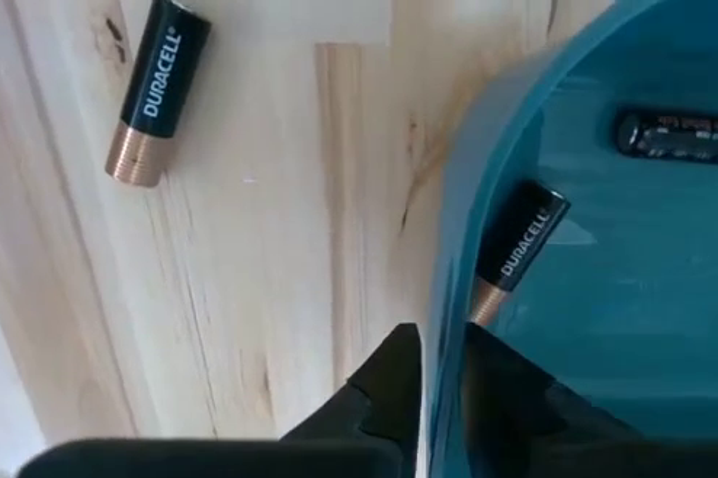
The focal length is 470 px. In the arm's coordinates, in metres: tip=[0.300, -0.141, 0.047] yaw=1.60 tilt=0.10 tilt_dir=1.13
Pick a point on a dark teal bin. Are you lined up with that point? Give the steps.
Dark teal bin: at (673, 291)
Spot straight below the gripper: (407, 262)
Gap right in the image: about 0.096 m
Gap up in the image: about -0.013 m
Image right, in the arm's axes = (cos(yaw), sin(yaw)) = (cos(1.60), sin(1.60)) = (-0.029, 1.000)
Image up, in the arm's axes = (-sin(yaw), cos(yaw)) = (-1.000, -0.029)
Move = gap right * image right + gap up * image up = 0.096 * (-0.029, 1.000) + (-0.013) * (-1.000, -0.029) = (0.010, 0.096) m
Target = tip + move = (0.300, -0.141) + (0.010, 0.096) = (0.310, -0.045) m
Distance to move = sqrt(0.010^2 + 0.096^2) = 0.097 m
Lined up (within 0.02 m)? 0.097 >= 0.02, so no
